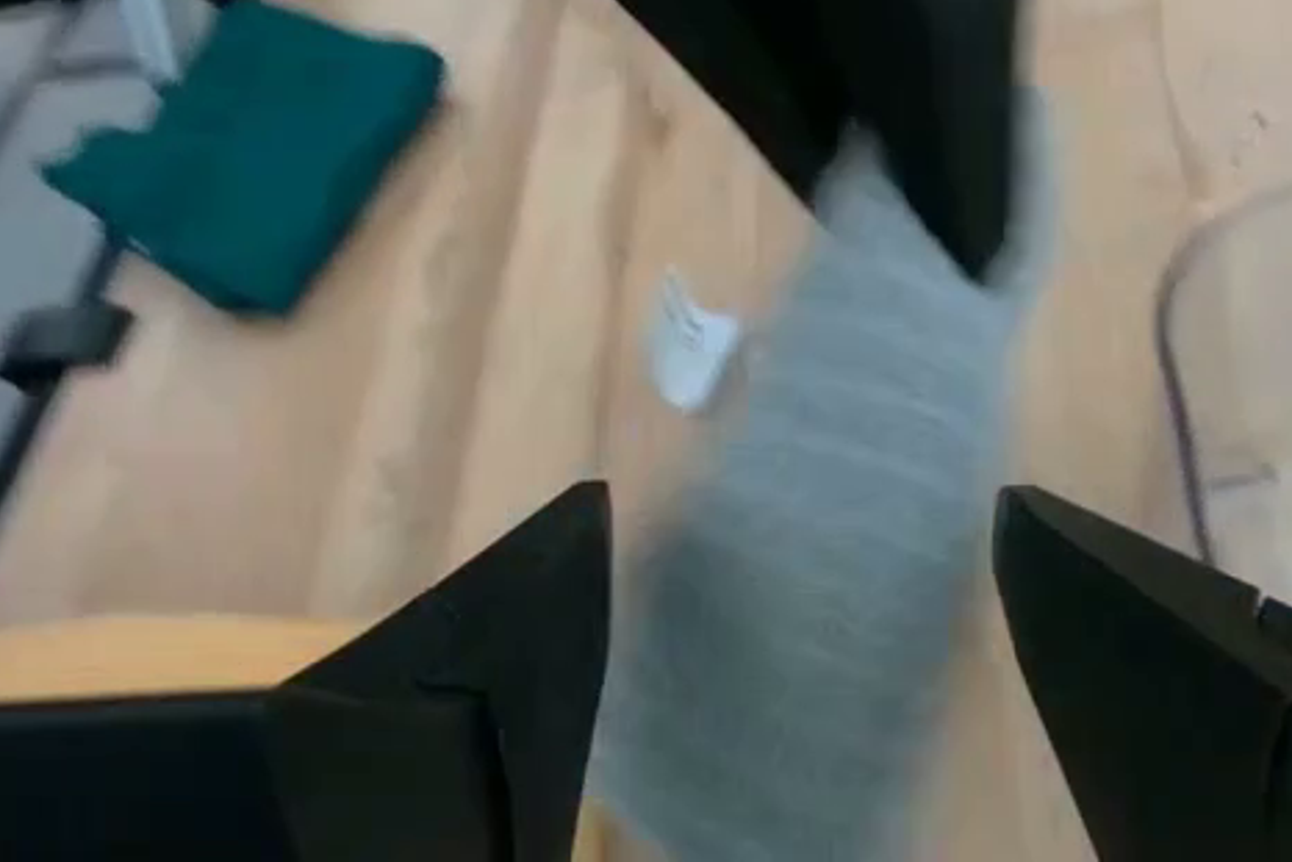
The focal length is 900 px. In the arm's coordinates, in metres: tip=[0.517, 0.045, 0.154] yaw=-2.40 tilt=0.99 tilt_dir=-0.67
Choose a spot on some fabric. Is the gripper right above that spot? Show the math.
Fabric: at (231, 187)
Where the gripper would land: (825, 542)
Error right in the picture ≈ -0.235 m
Error up in the picture ≈ 0.213 m
Picture right, in the arm's axes = (cos(yaw), sin(yaw)) = (cos(-2.40), sin(-2.40)) = (-0.737, -0.675)
Picture up, in the arm's axes = (-sin(yaw), cos(yaw)) = (0.675, -0.737)
Move = error right × picture right + error up × picture up = -0.235 × (-0.737, -0.675) + 0.213 × (0.675, -0.737) = (0.317, 0.002) m
New position = tip + move = (0.517, 0.045) + (0.317, 0.002) = (0.834, 0.047) m
Distance to move = √(0.317² + 0.002²) = 0.317 m
Lined up (within 0.02 m)? 0.317 ≥ 0.02, so no
